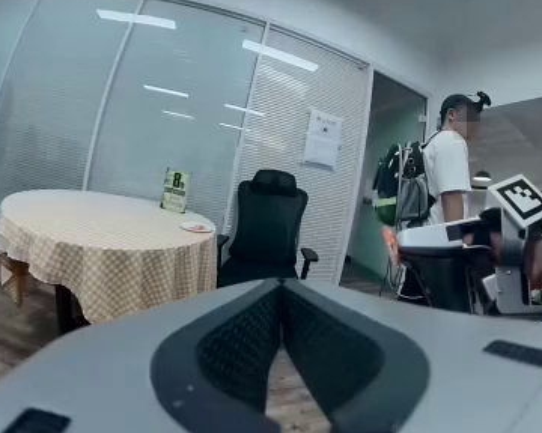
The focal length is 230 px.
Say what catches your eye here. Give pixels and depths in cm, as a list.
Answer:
- checked cloth (104,236): 66.8 cm
- small plate (197,227): 104.0 cm

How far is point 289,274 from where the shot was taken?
1.52m

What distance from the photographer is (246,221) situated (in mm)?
1639

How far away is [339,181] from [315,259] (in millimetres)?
930

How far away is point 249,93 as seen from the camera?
1.61 metres

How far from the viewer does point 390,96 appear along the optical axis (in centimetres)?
221.7

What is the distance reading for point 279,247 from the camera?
165.0 centimetres

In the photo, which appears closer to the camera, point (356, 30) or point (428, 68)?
point (356, 30)

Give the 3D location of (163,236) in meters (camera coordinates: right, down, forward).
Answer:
(-0.405, 0.086, 0.824)

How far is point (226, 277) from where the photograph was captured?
1306 mm

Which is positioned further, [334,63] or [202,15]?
[334,63]

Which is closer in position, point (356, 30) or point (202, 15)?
point (202, 15)

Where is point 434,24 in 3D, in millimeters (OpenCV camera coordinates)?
(2203, -2412, 1909)

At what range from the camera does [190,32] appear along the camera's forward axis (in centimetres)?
137.7

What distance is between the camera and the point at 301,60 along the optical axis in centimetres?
166.8

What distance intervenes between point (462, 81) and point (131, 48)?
134.34 inches

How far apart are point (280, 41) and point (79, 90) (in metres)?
1.72

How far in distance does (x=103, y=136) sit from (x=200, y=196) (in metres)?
0.88
